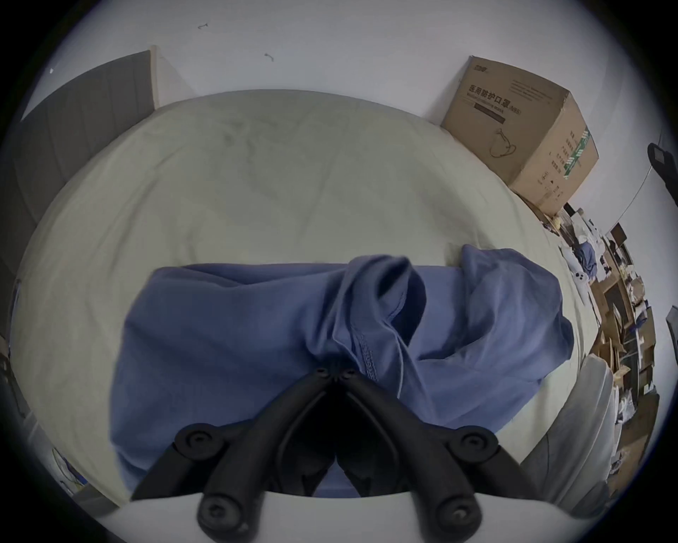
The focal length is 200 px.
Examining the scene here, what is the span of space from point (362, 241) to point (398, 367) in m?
0.113

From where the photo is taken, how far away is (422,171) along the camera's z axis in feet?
1.012

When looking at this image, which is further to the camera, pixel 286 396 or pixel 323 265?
pixel 323 265

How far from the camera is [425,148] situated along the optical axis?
407mm

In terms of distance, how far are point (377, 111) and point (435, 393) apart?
79.8 centimetres

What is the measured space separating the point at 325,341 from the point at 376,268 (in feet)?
0.198

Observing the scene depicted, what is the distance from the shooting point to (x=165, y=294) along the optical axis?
0.343 feet

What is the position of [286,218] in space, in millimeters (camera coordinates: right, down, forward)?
(-49, -50, 178)

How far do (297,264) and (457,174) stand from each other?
426mm

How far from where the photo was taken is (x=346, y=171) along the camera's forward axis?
9.65 inches

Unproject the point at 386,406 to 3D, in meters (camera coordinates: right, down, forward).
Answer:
(0.018, 0.050, 0.063)

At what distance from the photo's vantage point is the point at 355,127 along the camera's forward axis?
375mm

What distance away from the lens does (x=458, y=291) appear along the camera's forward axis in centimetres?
17.1

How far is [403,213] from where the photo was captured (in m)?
0.221

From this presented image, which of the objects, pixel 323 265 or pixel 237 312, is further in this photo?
pixel 323 265

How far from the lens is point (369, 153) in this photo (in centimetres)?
29.7

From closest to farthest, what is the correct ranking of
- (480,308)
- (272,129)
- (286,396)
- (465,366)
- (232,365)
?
(286,396) < (232,365) < (465,366) < (480,308) < (272,129)

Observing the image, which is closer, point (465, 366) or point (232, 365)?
point (232, 365)

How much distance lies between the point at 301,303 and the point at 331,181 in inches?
6.43

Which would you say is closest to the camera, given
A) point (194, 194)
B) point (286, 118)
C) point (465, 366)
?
point (465, 366)

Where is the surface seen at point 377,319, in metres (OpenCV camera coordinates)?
(0.023, 0.029, 0.120)

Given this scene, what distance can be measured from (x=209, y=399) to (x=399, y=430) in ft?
0.356

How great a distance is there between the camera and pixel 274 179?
20.6 cm
